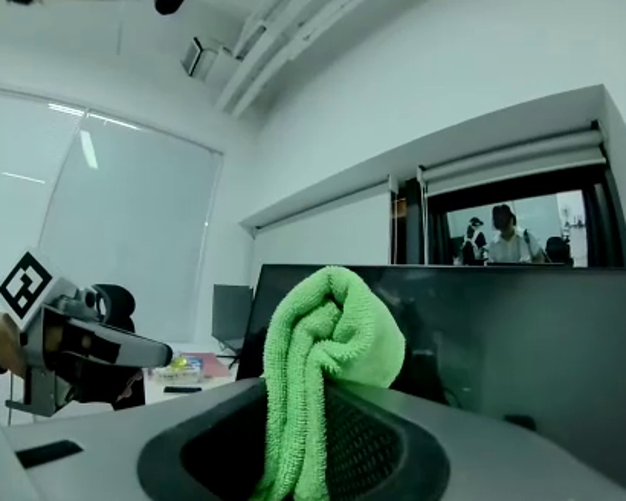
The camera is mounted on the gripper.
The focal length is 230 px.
I want to know how far the surface at column 280, row 199 is from the surface at column 333, row 316. I need it in centimeters. Tell me briefly.
=> ~141 cm
Camera distance of the surface at column 333, row 316 (centimeters)? Tell me briefly.
=> About 10 cm from the camera.
Where along the depth axis is the surface at column 133, row 168, counting from the camera (centimeters)? Tell me briefly.
=> Somewhere near 140 cm.
The surface at column 280, row 199 or the surface at column 238, row 104, farther from camera? Answer in a sentence.
=> The surface at column 238, row 104 is further away.
Give me the depth of the surface at column 350, row 86. I need it in centimeters. Tell me briefly.
=> About 119 cm.
which one closer to camera, the surface at column 461, row 297 or the surface at column 190, row 307? Tell me briefly.
=> The surface at column 461, row 297.
